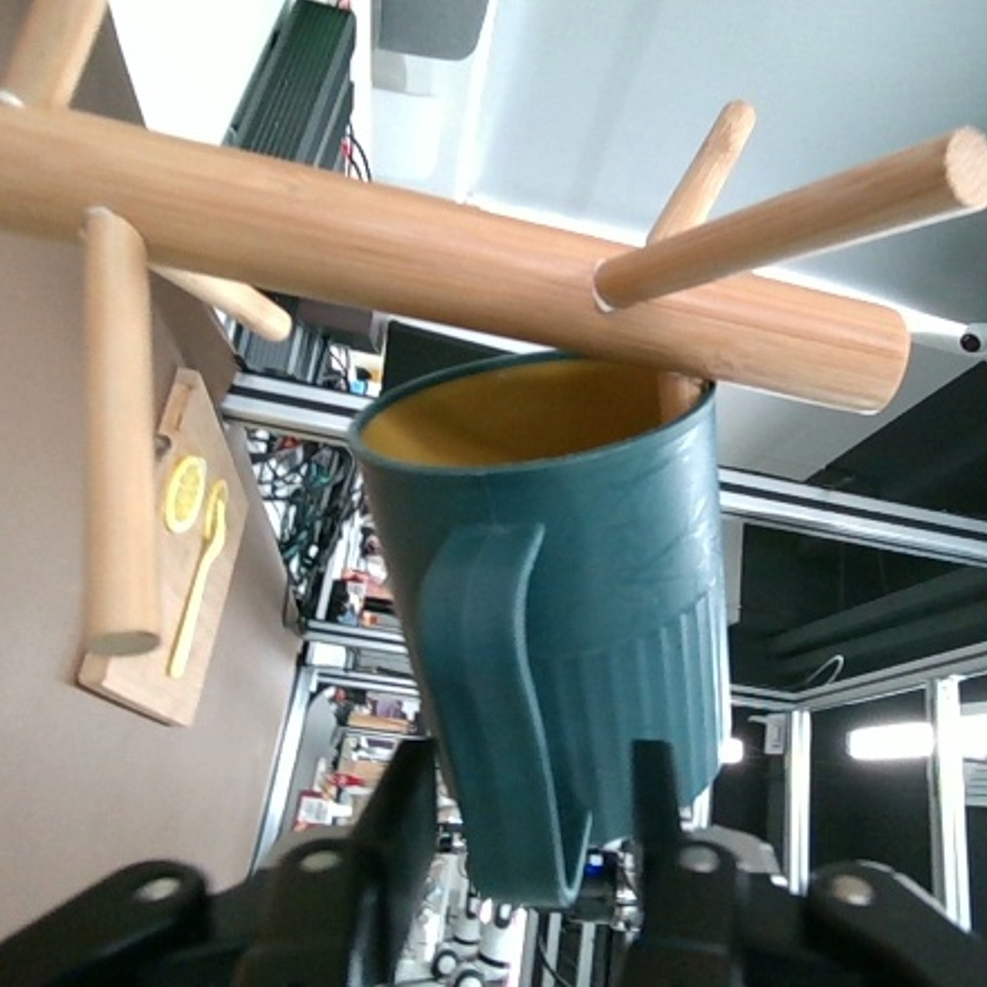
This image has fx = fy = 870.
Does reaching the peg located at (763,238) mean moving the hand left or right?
The answer is right.
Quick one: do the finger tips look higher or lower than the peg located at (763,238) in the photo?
In the photo, the finger tips appear lower than the peg located at (763,238).
